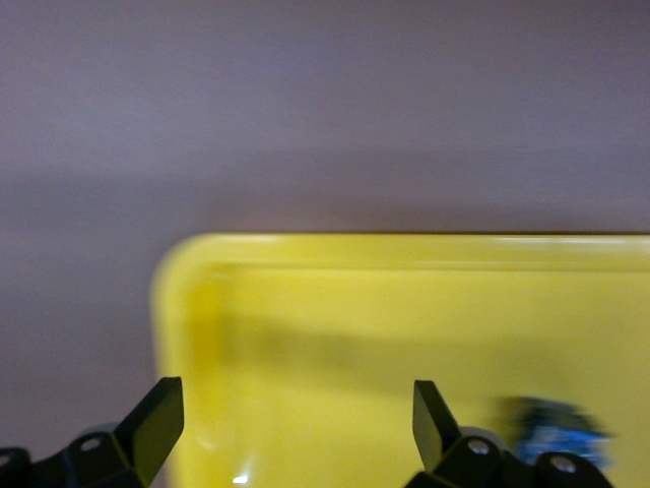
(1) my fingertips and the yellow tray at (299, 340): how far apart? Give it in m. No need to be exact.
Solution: 0.06
